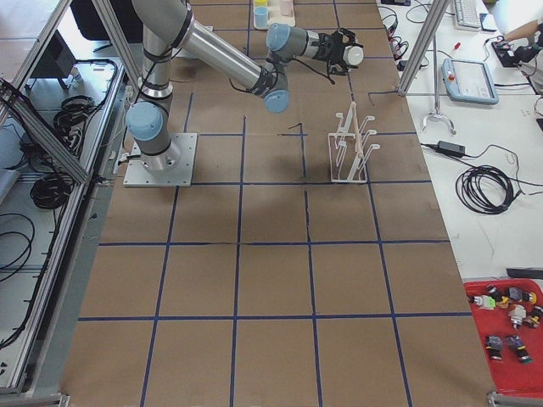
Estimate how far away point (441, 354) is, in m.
0.887
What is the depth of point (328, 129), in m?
1.304
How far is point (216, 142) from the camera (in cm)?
127.9
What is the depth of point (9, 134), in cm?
214.6
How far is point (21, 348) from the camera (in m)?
1.504
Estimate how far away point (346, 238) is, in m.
1.066
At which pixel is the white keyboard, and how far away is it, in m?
(467, 18), 1.761 m
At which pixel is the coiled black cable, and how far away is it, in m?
(484, 189), 1.237 m
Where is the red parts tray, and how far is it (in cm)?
(507, 312), 99.9 cm
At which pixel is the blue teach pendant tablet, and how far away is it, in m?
(470, 81), 1.520 m
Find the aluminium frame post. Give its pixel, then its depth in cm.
(433, 18), 110.6 cm
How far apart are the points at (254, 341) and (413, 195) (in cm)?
75.2
